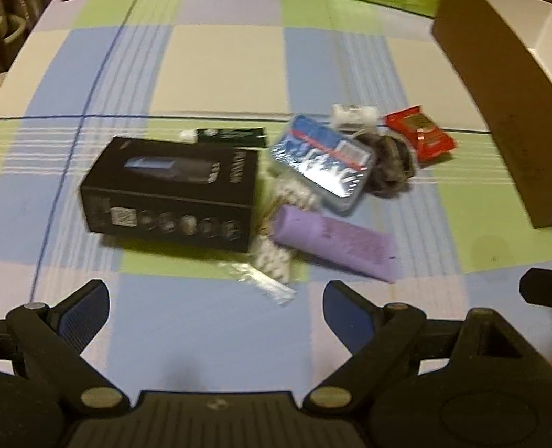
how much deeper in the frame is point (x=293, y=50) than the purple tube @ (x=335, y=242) ~16.1 cm
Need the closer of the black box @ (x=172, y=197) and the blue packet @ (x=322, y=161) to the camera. The black box
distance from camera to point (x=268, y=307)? ~29.2 cm
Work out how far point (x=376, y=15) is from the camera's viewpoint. ~52.3 cm
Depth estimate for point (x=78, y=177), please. ~33.0 cm
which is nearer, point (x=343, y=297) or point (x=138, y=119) Point (x=343, y=297)
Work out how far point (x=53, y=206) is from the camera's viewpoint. ~31.1 cm
